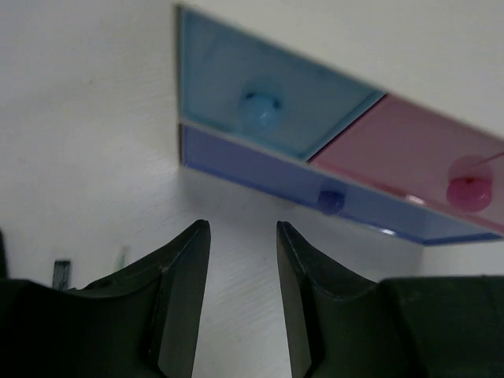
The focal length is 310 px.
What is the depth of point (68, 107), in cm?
23.5
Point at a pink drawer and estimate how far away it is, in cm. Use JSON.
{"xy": [436, 180], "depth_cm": 15.3}
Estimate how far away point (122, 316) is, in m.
0.053
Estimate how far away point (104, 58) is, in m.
0.251
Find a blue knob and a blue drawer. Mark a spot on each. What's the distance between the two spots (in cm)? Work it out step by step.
Blue knob: at (331, 201), depth ≈ 21.8 cm
Blue drawer: at (210, 153), depth ≈ 21.1 cm
Difference across the image ≈ 9.1 cm
Depth difference = 21.8 - 21.1 = 0.7 cm
Total distance = √(difference across the image² + depth difference²) = √(9.1² + 0.7²) = 9.1 cm
